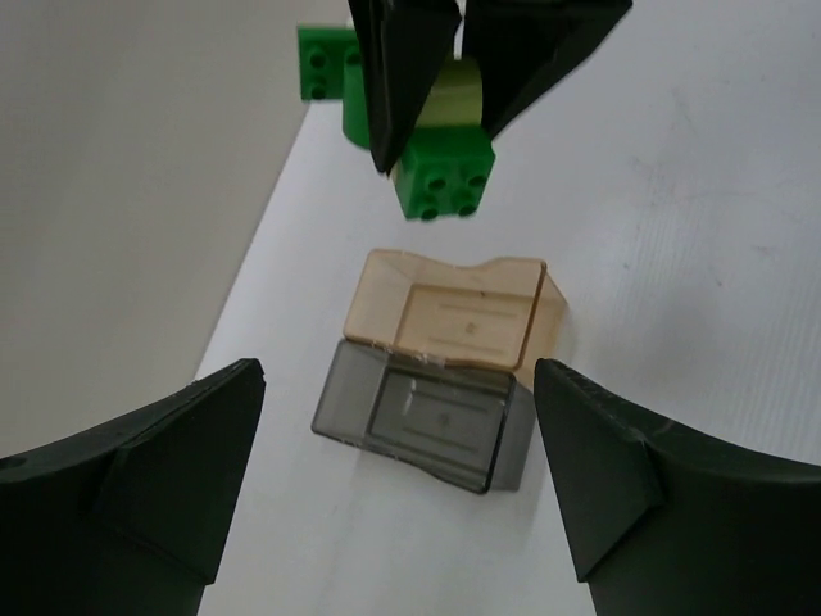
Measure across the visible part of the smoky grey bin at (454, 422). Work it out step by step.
Actual size ≈ 16.5 cm
Edge pixels: (326, 380), (529, 444)
Size in pixels = √((529 − 326)² + (444 − 380)²) = 213 px
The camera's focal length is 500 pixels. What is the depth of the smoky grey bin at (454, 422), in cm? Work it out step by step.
Depth = focal length × actual size ÷ size in pixels = 500 × 16.5 ÷ 213 = 38.7 cm
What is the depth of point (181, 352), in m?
0.587
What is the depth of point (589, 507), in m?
0.103
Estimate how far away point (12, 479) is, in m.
0.066
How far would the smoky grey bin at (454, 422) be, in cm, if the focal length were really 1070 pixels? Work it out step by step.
Depth = focal length × actual size ÷ size in pixels = 1070 × 16.5 ÷ 213 = 82.9 cm
